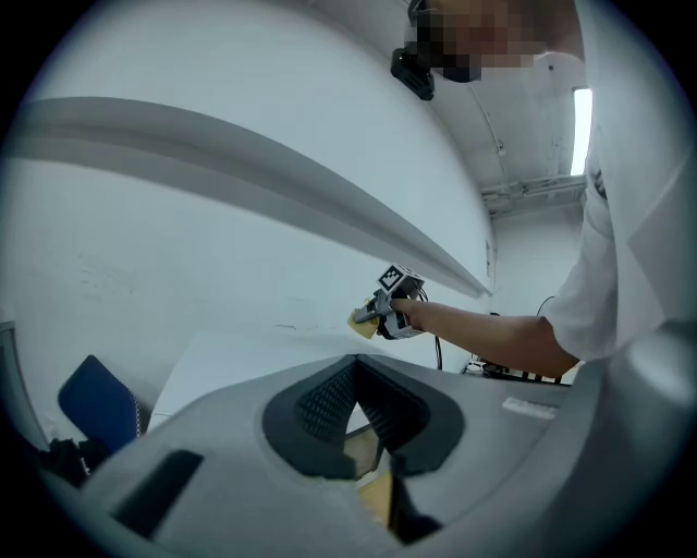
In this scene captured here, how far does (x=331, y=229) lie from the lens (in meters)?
0.656

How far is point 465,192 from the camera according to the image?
4.348ft

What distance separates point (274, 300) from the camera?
0.516 meters

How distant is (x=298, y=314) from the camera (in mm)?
565

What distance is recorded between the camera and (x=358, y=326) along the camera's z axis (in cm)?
42.8

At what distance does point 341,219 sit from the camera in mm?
685

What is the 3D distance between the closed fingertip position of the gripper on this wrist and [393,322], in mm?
243

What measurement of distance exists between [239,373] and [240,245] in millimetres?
410

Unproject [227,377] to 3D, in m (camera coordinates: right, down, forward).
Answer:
(-0.393, 0.317, 0.401)

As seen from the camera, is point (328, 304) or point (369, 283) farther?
point (369, 283)

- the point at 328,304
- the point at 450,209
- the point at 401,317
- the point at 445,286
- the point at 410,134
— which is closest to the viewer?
the point at 401,317

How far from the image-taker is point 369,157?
548 mm

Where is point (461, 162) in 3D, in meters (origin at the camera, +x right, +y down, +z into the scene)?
(1.209, -1.263, 1.372)

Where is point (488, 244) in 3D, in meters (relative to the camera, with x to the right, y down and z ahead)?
(1.989, -0.485, 1.936)

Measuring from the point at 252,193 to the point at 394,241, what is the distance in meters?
0.716

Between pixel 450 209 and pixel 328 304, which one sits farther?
pixel 450 209

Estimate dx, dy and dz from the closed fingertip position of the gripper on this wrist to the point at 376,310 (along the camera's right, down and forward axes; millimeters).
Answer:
(52, 22, 268)

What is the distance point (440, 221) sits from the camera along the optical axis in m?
0.899

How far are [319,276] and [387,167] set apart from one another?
1.759 ft

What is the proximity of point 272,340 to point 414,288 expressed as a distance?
0.471 meters

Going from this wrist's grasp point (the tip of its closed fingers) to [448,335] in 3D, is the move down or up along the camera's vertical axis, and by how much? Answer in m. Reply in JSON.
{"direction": "down", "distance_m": 0.054}

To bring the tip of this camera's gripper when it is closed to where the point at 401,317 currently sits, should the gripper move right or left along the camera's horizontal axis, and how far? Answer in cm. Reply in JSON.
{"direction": "right", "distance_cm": 9.9}

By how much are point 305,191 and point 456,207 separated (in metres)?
1.172

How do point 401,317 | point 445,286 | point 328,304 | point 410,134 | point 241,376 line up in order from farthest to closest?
point 445,286, point 410,134, point 328,304, point 241,376, point 401,317

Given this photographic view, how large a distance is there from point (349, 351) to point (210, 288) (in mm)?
582

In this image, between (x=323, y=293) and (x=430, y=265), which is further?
(x=430, y=265)

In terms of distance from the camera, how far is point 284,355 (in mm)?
524
